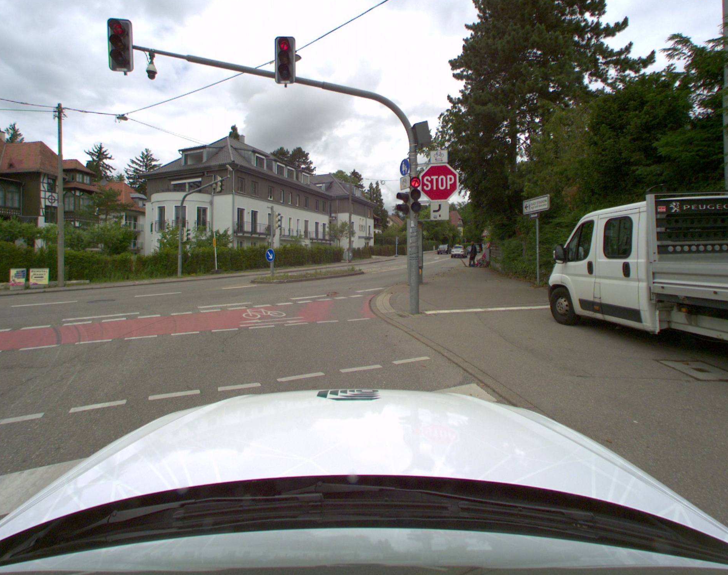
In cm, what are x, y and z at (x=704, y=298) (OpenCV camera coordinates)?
(387, 10, 457)

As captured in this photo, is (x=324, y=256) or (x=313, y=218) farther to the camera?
(x=313, y=218)

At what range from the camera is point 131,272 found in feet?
76.1

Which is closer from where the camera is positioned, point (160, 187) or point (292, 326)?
point (292, 326)

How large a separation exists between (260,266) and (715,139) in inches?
1085

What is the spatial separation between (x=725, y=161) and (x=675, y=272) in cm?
412

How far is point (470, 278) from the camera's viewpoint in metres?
17.2

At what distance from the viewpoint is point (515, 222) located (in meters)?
19.4

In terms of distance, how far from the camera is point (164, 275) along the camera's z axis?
24400 mm

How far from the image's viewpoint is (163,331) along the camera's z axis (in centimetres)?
692

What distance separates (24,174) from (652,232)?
2161 inches

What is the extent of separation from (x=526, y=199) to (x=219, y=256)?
2116cm

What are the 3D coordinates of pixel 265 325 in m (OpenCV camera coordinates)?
(-2.02, 0.74, 7.62)

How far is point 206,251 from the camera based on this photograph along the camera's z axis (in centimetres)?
2661

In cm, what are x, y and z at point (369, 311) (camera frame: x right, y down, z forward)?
(9, 56, 968)

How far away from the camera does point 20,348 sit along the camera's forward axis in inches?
230

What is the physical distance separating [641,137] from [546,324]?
512 centimetres

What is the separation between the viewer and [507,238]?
1903cm

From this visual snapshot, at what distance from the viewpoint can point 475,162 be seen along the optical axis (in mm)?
18205

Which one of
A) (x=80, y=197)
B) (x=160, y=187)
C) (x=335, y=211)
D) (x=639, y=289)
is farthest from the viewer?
(x=335, y=211)

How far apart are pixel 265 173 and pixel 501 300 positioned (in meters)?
32.8

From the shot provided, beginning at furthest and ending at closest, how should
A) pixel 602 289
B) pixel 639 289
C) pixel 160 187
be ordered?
pixel 160 187, pixel 602 289, pixel 639 289

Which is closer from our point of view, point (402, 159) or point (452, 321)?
point (452, 321)
